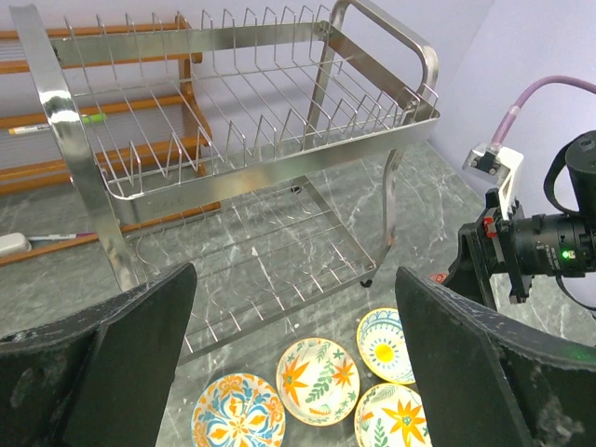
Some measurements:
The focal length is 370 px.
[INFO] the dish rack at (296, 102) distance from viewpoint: 84.1 cm.
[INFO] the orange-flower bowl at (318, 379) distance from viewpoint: 56.5 cm.
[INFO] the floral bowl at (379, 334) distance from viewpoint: 62.0 cm.
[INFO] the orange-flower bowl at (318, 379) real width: 12.0 cm.
